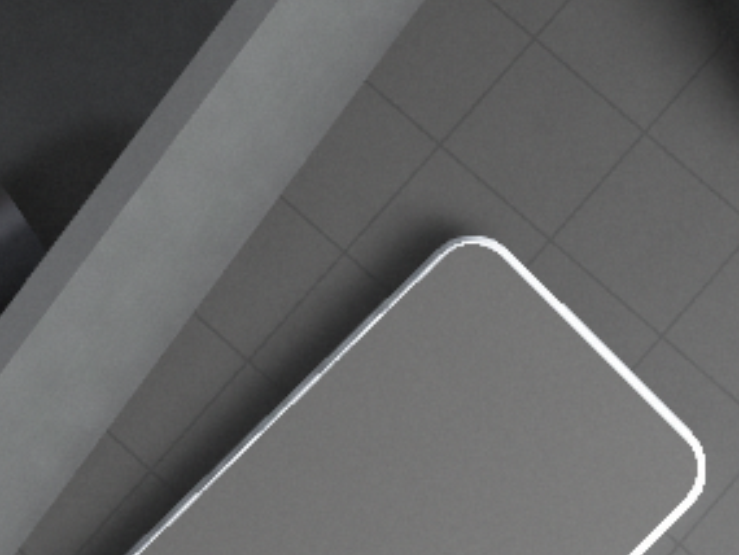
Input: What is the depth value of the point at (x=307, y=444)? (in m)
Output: 0.599
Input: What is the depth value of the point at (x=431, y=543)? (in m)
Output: 0.598
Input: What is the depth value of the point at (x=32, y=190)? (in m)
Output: 0.608
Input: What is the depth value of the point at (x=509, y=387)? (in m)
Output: 0.603
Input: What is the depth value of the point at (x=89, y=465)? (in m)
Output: 0.604
